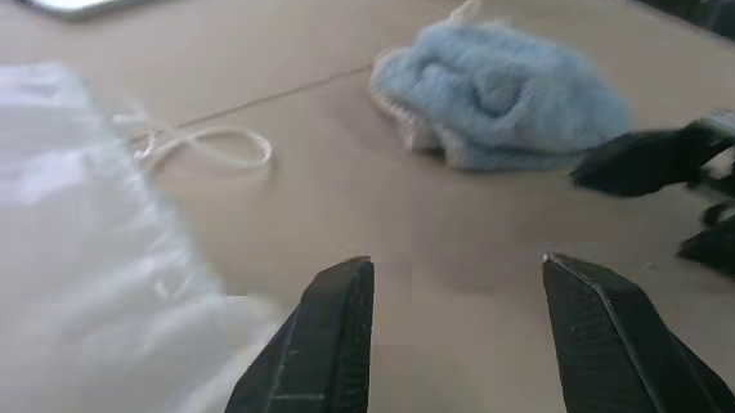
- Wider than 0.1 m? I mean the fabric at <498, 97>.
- Yes
